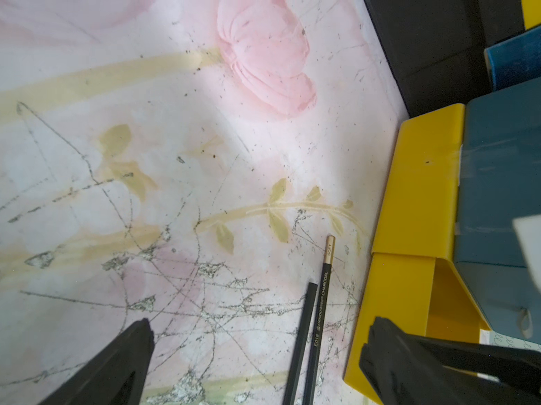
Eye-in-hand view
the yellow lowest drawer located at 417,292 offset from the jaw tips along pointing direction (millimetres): 92
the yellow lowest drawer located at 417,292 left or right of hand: right
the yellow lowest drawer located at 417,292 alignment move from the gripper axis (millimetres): right 142 / down 78
